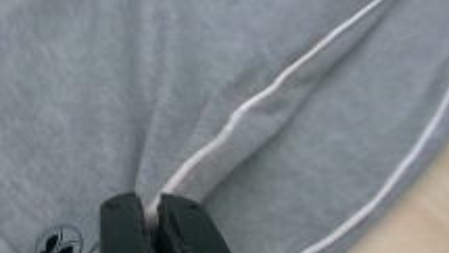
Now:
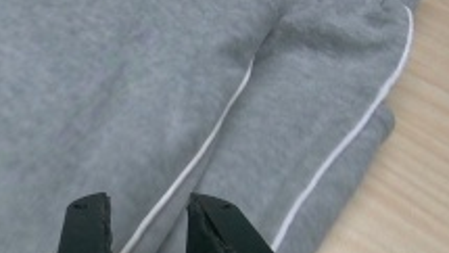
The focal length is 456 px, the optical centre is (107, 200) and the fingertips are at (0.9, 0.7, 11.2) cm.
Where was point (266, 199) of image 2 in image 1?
[445, 54]
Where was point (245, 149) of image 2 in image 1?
[428, 11]
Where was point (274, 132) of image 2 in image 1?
out of view
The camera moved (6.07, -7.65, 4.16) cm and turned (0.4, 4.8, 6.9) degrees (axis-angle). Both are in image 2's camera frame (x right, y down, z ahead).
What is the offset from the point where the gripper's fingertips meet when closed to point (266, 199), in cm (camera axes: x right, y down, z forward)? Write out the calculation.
In image 1: (445, 54)
Lens distortion: small
Without the rotation = (445, 54) rotated by (-0.4, -4.8, -6.9) degrees = (370, 30)
Parallax in y = 30 - 199 = -169 px
Pixels from centre = 30 - 200 = -170 px
Depth = (focal length * move down - pixels from centre * move ahead) / parallax = (456 * (-7.65) - (-170) * 4.16) / (-169) = (-3488.4 - (-707.2)) / (-169) = -2781.2 / (-169) = 16.5 cm
Right of the camera = (x - centre x) * depth / focal length = (266 - 107) * 16.5 / 456 = 5.8 cm
Down from the camera = (y - centre y) * depth / focal length = (199 - 200) * 16.5 / 456 = 0.0 cm
Offset = (right, down, depth) - fingertips = (5.8, 0.0, 16.5) - (0.9, 0.7, 11.2) = (4.9, -0.7, 5.3) cm
Would the fingertips close on that exact spot? no
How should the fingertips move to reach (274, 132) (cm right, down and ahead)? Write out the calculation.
In image 1: out of view, so can't triangulate
Depth: about 18.1 cm
Right of the camera = (x - centre x) * depth / focal length = (274 - 107) * 18.1 / 456 = 6.6 cm
Down from the camera = (y - centre y) * depth / focal length = (132 - 200) * 18.1 / 456 = -2.7 cm
Offset = (right, down, depth) - fingertips = (6.6, -2.7, 18.1) - (0.9, 0.7, 11.2) = (5.7, -3.4, 6.9) cm
Would the fingertips close on that exact spot? no
